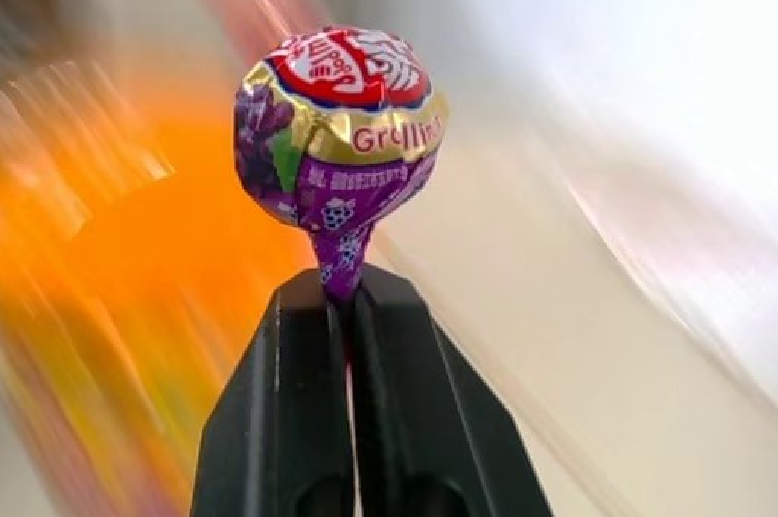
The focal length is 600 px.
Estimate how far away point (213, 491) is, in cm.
6.0
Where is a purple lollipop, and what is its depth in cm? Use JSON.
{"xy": [338, 145], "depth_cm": 7.1}
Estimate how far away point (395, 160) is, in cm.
7.4
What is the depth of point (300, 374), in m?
0.067
